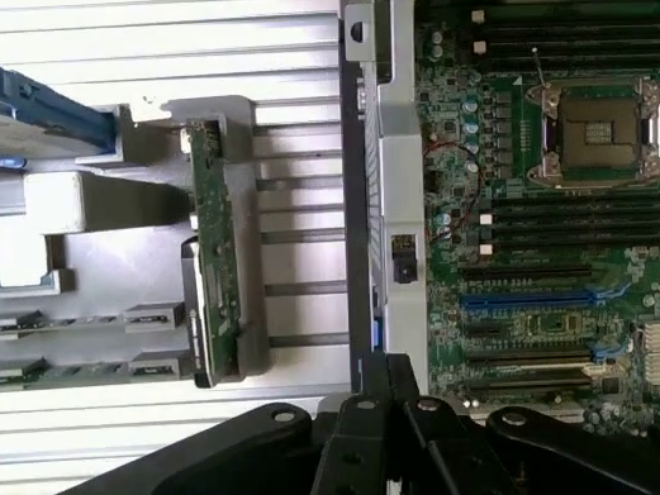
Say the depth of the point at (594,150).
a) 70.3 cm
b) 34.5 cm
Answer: b
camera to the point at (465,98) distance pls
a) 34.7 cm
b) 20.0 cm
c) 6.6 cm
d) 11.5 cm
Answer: a
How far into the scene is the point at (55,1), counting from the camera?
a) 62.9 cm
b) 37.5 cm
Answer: b
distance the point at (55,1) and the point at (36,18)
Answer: 1.9 cm
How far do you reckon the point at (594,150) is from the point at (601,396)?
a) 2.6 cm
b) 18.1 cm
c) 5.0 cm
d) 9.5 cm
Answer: b
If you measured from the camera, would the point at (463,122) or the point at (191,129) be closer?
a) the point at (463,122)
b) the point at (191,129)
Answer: b
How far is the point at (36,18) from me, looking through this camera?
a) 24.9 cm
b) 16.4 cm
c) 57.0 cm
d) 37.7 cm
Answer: d
